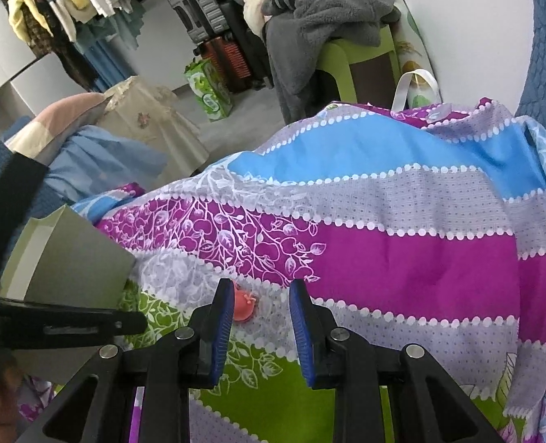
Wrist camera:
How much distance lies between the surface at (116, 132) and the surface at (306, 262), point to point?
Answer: roughly 0.644 m
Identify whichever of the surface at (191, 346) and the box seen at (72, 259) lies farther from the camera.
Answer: the box seen at (72, 259)
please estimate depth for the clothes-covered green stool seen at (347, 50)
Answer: roughly 0.433 m
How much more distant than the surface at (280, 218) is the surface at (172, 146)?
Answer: roughly 0.572 m
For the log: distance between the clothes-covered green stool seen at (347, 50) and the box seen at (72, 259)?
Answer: roughly 0.593 m
